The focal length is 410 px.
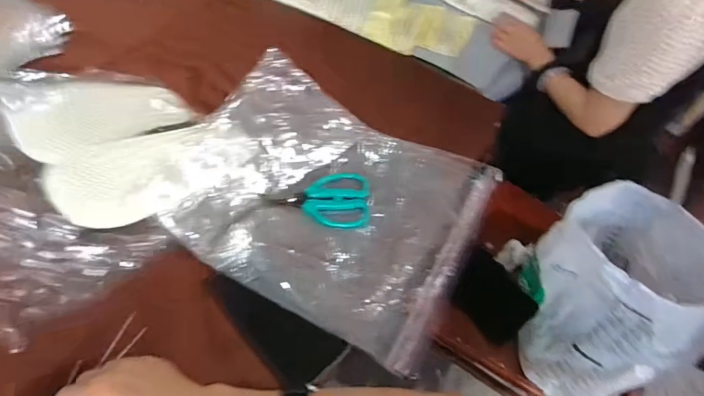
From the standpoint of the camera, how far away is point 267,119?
575mm

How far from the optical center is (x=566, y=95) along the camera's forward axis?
82.6 centimetres

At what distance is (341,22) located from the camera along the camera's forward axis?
94.0 cm

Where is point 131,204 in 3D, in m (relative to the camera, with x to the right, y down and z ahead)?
(-0.250, 0.007, 0.472)

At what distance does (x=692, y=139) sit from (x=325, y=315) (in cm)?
118.2

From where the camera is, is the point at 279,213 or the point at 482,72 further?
the point at 482,72

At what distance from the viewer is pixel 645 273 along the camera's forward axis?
77.2cm

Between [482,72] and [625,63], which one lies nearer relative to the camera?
[625,63]

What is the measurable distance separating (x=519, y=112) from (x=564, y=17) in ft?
1.903

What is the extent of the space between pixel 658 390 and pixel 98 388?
4.826ft

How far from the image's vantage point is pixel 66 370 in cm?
42.5

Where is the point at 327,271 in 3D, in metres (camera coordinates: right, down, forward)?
(-0.029, 0.086, 0.488)

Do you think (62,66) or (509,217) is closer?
(62,66)

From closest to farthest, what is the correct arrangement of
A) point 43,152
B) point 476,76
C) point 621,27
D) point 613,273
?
point 43,152 < point 613,273 < point 621,27 < point 476,76

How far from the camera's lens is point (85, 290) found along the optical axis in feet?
1.496

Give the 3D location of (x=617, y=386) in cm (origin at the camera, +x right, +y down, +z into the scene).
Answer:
(42.6, 30.2, 66.0)

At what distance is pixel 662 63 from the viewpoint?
653 millimetres

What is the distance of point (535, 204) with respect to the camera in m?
0.966

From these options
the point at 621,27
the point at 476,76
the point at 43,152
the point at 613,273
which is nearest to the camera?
the point at 43,152

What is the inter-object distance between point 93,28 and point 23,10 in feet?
0.376

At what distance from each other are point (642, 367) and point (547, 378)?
0.554 ft

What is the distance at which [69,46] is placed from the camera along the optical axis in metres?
0.736

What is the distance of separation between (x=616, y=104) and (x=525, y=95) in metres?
0.313
